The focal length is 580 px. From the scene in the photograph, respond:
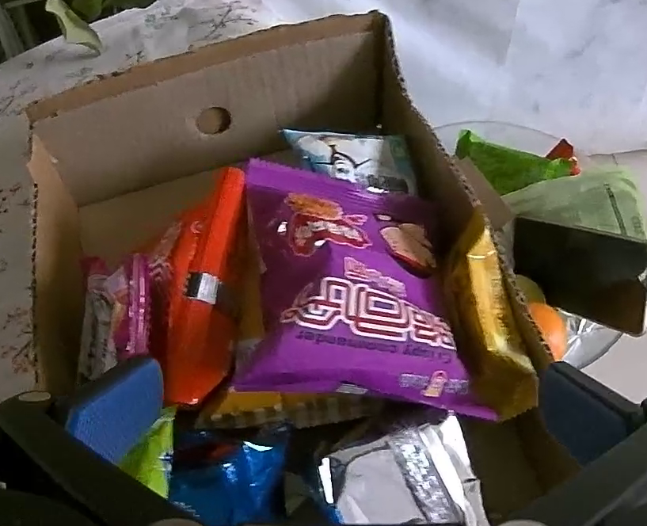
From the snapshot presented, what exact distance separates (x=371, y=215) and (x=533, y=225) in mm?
303

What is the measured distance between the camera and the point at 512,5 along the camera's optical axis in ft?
1.642

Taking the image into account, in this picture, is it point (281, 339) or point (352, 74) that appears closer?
point (281, 339)

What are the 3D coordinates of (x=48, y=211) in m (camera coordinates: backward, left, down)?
(-0.271, 0.137, -0.024)

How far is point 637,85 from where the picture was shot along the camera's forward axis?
58.1cm

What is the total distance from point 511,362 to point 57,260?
209 mm

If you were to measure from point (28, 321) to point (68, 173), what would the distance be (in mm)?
86

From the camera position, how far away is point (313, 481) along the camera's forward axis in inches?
7.84

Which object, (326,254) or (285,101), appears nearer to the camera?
(326,254)

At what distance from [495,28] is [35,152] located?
1.442 ft

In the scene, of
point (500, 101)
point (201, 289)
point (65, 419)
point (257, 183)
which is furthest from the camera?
point (500, 101)

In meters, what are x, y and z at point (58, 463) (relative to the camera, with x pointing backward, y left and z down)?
(-0.072, 0.037, 0.028)

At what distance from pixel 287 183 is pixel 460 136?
357 millimetres

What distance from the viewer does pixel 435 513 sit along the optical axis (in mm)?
197

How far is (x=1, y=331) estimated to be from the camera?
298 millimetres

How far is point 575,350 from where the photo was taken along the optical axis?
17.36 inches

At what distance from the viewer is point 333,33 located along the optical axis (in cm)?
27.8

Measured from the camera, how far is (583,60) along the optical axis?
55.6cm

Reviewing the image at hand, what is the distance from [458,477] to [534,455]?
4.7cm

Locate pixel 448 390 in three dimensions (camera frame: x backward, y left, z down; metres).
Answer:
(-0.198, -0.043, 0.044)

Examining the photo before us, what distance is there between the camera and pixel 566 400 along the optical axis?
0.108 metres

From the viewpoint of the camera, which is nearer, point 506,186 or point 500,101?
point 506,186

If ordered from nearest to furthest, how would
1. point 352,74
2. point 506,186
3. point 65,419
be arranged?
point 65,419 → point 352,74 → point 506,186
